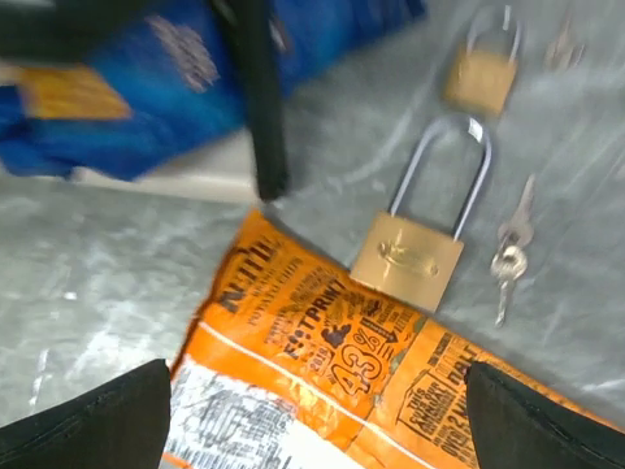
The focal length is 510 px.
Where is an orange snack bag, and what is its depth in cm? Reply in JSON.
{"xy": [321, 415], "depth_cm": 29.9}
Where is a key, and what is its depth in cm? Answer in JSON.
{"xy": [510, 265], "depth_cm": 30.7}
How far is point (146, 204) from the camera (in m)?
0.35
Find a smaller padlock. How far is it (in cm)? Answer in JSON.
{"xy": [480, 81], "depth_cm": 29.6}
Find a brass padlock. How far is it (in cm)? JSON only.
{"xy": [406, 260], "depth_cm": 30.3}
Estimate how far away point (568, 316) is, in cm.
30.2
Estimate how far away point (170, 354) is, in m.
0.35
